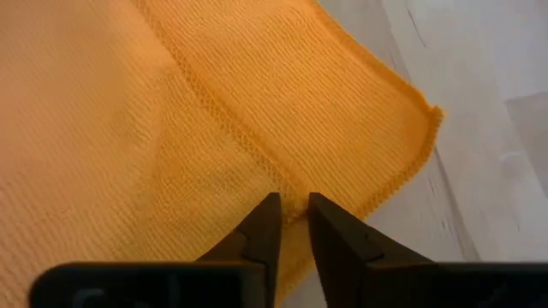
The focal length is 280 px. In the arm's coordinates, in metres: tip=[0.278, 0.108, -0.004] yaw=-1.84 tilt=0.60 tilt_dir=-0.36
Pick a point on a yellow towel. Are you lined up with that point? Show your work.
Yellow towel: at (189, 105)
Spot straight below the gripper: (297, 204)
Gap right in the image ≈ -0.048 m
Gap up in the image ≈ 0.042 m
Image right, in the arm's axes = (cos(yaw), sin(yaw)) = (cos(-1.84), sin(-1.84)) = (-0.266, -0.964)
Image up, in the arm's axes = (-sin(yaw), cos(yaw)) = (0.964, -0.266)
Move = gap right × image right + gap up × image up = -0.048 × (-0.266, -0.964) + 0.042 × (0.964, -0.266) = (0.053, 0.035) m
Target = tip + move = (0.278, 0.108) + (0.053, 0.035) = (0.331, 0.143) m
Distance to move = √(0.053² + 0.035²) = 0.064 m
Lined up (within 0.02 m)? 0.064 ≥ 0.02, so no
